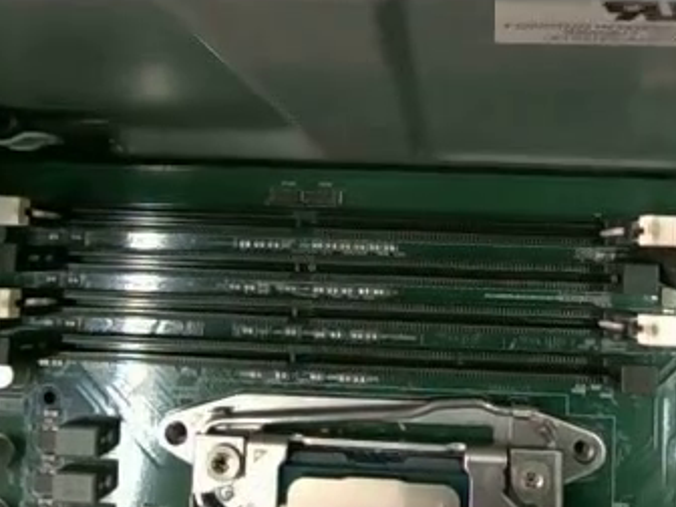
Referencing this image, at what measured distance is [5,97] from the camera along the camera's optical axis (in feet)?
0.499

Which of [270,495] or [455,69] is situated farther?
[270,495]

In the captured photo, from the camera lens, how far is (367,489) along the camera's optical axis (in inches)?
7.07

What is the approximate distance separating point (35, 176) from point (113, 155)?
0.064ft

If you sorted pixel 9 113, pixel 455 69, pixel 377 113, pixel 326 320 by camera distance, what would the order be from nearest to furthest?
pixel 455 69, pixel 377 113, pixel 9 113, pixel 326 320

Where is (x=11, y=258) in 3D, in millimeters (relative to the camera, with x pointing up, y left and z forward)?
(-1, 71, 180)

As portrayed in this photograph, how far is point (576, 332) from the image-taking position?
0.179m

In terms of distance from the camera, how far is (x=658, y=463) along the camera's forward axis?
17.9 centimetres

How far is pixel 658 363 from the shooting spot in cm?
17.8

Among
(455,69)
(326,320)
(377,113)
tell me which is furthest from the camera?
(326,320)

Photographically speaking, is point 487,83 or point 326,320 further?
point 326,320

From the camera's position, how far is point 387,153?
0.174m

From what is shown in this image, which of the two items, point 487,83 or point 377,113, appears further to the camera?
point 377,113

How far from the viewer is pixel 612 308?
0.176 meters

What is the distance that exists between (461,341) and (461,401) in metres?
0.014

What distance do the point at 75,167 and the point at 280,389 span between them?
0.239 feet

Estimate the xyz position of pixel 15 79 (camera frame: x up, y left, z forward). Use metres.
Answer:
(0.029, 0.054, 0.137)

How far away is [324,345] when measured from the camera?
188mm

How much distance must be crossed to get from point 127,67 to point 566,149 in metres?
0.085

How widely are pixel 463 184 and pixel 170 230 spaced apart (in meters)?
0.070

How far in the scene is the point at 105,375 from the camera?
196mm

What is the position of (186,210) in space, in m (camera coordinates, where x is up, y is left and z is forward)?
(0.010, 0.036, 0.193)
